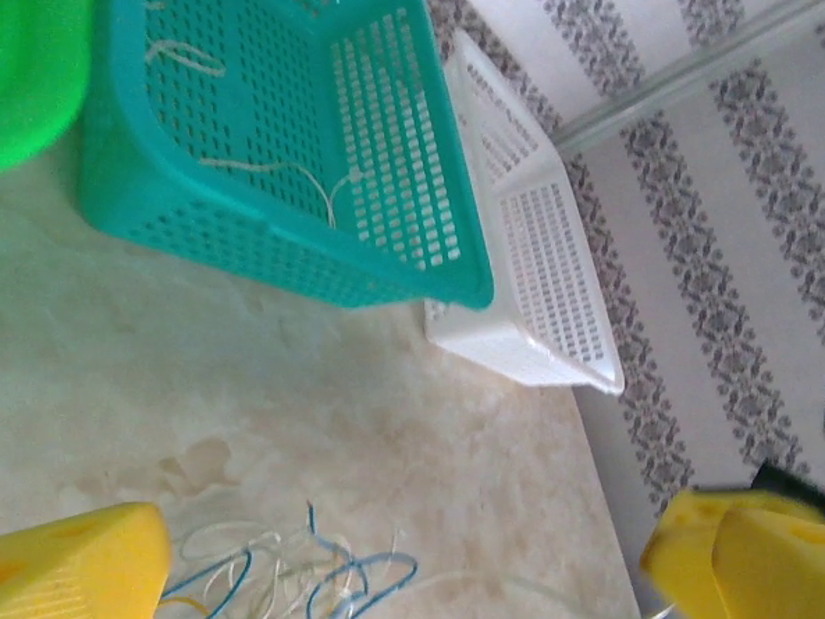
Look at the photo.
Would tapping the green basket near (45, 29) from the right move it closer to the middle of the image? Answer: No.
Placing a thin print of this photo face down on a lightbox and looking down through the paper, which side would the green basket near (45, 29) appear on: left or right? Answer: Right.
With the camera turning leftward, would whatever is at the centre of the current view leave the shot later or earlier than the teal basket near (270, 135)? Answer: Earlier.
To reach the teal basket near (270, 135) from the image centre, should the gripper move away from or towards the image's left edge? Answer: Towards.
